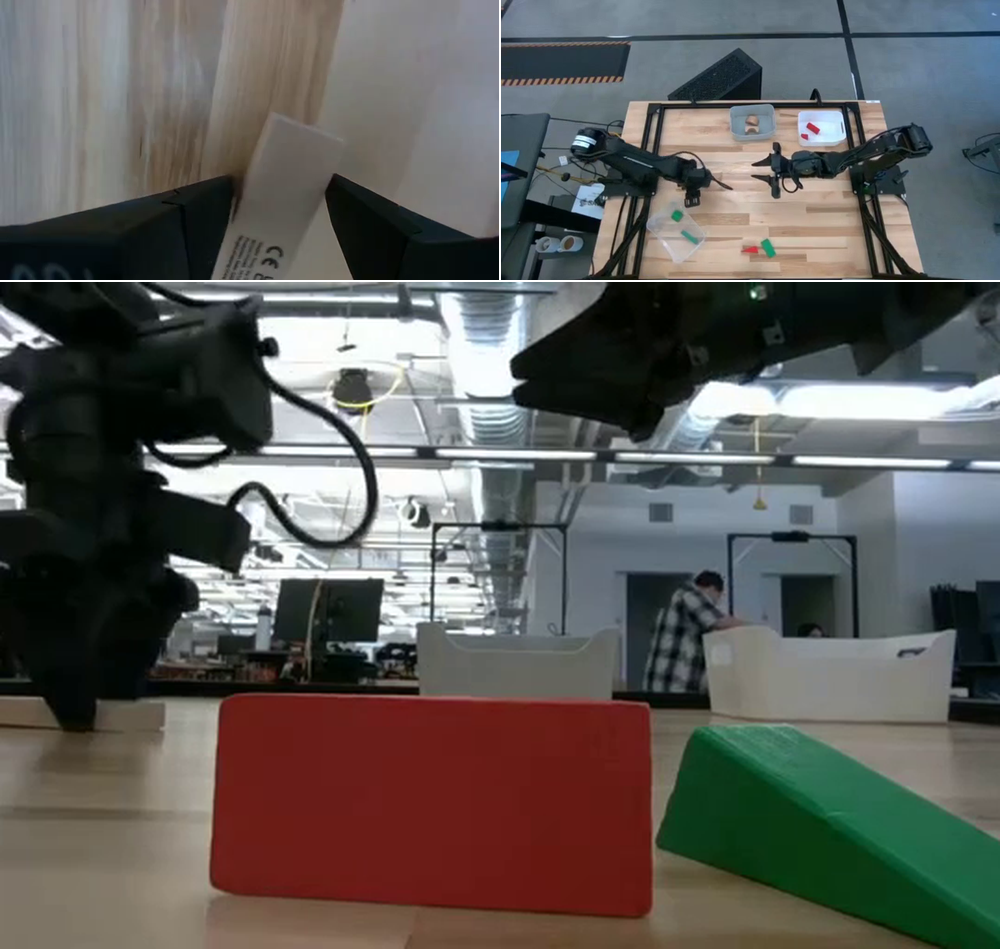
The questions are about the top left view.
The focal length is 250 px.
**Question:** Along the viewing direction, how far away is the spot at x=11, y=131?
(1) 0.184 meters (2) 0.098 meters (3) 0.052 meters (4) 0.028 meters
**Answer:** (2) 0.098 meters

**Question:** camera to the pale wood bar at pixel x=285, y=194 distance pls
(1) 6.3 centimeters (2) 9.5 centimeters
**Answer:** (2) 9.5 centimeters

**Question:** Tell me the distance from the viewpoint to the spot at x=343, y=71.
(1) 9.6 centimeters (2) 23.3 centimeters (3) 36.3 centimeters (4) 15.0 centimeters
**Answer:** (1) 9.6 centimeters

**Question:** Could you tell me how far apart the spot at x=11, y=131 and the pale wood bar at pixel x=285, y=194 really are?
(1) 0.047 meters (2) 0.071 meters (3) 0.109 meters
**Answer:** (3) 0.109 meters

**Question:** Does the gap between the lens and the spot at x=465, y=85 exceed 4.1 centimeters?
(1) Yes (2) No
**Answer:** (1) Yes

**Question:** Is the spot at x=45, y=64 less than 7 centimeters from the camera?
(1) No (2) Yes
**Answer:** (1) No

